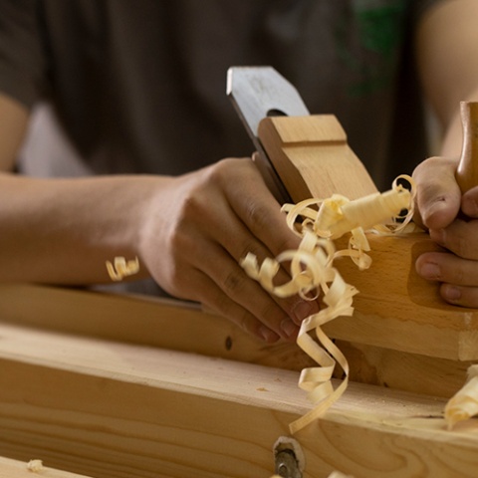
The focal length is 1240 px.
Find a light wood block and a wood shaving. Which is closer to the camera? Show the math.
Light wood block: at (314, 157), depth ≈ 81.6 cm
Wood shaving: at (327, 276), depth ≈ 71.3 cm
Depths: 71.3 < 81.6
Closer: wood shaving
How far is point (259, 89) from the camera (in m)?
0.863
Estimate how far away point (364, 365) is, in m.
0.772
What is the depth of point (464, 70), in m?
1.072
